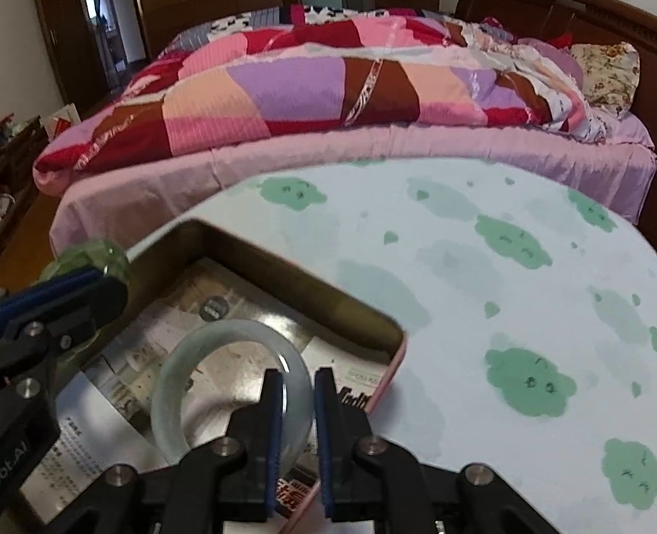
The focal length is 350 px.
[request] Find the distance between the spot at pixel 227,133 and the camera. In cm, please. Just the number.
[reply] 66.5
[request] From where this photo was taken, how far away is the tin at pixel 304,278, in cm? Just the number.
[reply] 18.0
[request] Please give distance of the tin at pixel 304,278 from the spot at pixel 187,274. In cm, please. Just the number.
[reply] 9.2
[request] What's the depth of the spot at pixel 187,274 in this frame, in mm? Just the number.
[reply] 221
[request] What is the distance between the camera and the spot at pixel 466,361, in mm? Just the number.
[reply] 191
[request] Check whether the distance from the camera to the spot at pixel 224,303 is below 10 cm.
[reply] no
